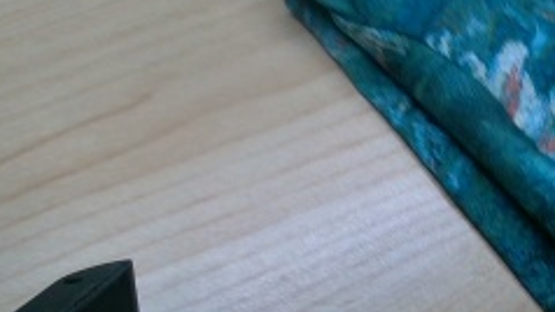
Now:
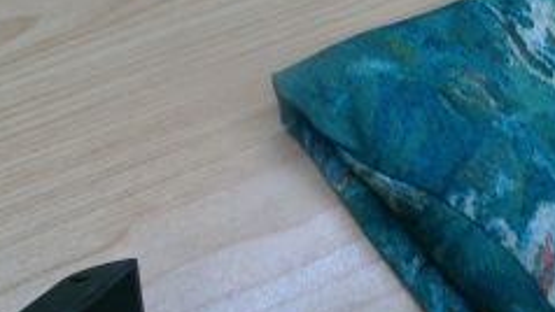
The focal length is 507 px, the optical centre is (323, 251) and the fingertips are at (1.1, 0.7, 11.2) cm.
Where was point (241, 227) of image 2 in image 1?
[249, 87]
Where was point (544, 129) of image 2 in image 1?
out of view
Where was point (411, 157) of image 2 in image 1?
[394, 9]
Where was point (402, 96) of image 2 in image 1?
out of view
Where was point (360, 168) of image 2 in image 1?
[351, 28]
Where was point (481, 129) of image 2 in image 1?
out of view
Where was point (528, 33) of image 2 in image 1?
out of view
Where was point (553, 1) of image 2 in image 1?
out of view
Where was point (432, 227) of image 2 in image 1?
[413, 67]
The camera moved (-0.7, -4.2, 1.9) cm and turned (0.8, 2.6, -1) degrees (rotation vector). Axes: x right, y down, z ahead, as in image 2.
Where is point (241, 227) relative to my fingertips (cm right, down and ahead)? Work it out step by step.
Match in image 1: (249, 87)
Lens distortion: small
With the camera's turn undone = (249, 87) rotated by (-0.8, -2.6, 1) degrees = (229, 92)
Disparity in y = 92 - 227 = -135 px
Pixels from centre = 92 - 251 = -159 px
Depth = (focal length * move down - pixels from centre * move ahead) / disparity = (507 * (-4.2) - (-159) * 1.9) / (-135) = (-2129.4 - (-302.1)) / (-135) = -1827.3 / (-135) = 13.5 cm
Right of the camera = (x - centre x) * depth / focal length = (241 - 323) * 13.5 / 507 = -2.2 cm
Down from the camera = (y - centre y) * depth / focal length = (227 - 251) * 13.5 / 507 = -0.6 cm
Offset = (right, down, depth) - fingertips = (-2.2, -0.6, 13.5) - (1.1, 0.7, 11.2) = (-3.3, -1.3, 2.3) cm
Between the fingers? no
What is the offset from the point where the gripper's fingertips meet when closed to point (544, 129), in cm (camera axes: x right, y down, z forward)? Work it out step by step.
Match in image 1: out of view, so can't triangulate
Depth ~ 14.4 cm
Right of the camera = (x - centre x) * depth / focal length = (544 - 323) * 14.4 / 507 = 6.3 cm
Down from the camera = (y - centre y) * depth / focal length = (129 - 251) * 14.4 / 507 = -3.5 cm
Offset = (right, down, depth) - fingertips = (6.3, -3.5, 14.4) - (1.1, 0.7, 11.2) = (5.2, -4.2, 3.2) cm
Between the fingers? no
